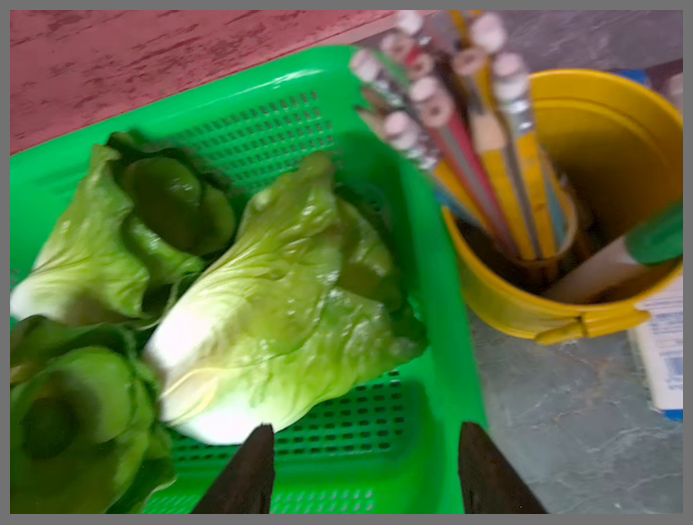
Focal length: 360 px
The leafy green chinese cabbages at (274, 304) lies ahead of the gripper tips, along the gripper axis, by 0.084 meters.
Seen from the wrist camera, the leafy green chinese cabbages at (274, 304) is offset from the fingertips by 0.043 meters left.
